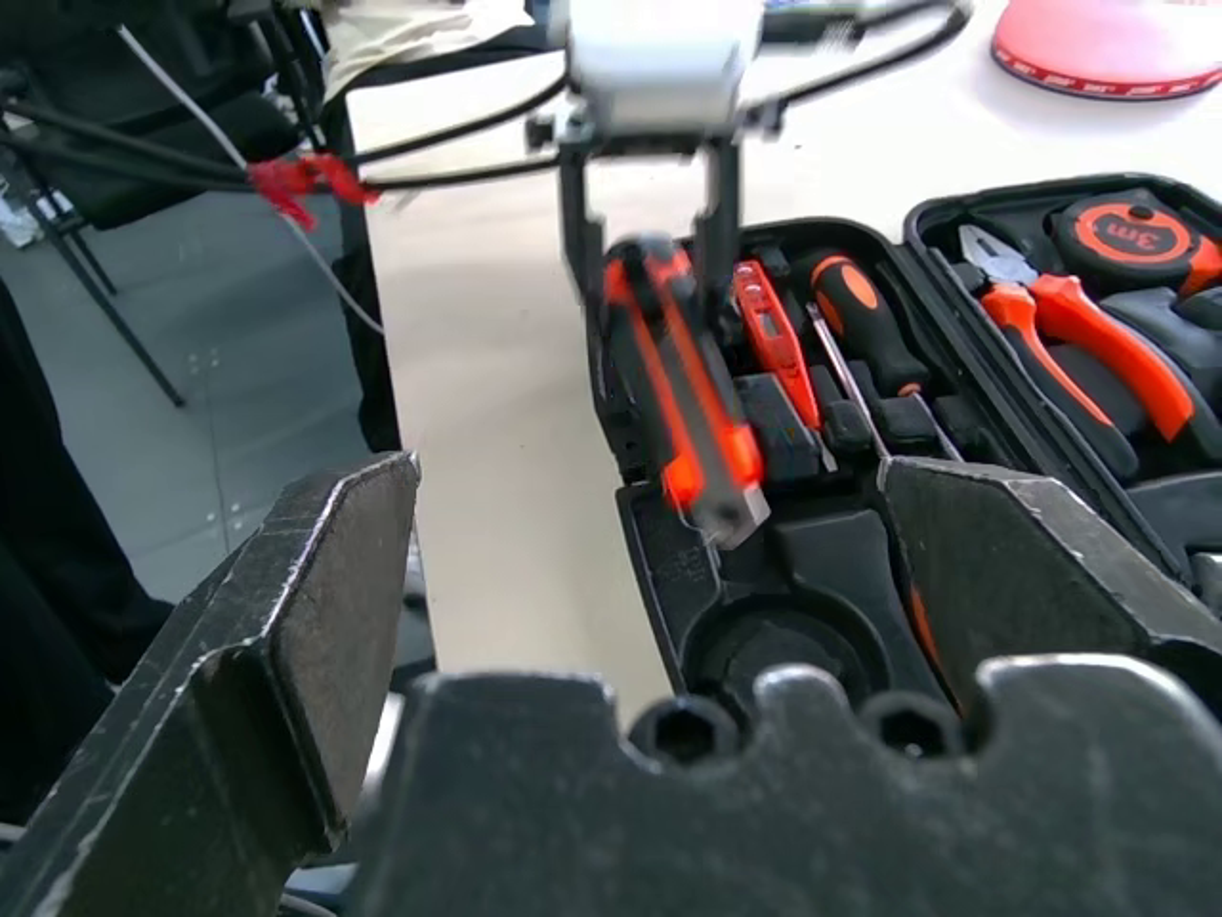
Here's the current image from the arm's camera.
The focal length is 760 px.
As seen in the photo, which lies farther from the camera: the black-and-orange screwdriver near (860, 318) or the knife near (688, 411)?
black-and-orange screwdriver
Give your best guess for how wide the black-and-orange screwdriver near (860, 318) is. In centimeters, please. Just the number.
2.4
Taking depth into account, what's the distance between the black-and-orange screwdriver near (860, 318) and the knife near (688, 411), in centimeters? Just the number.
9.6
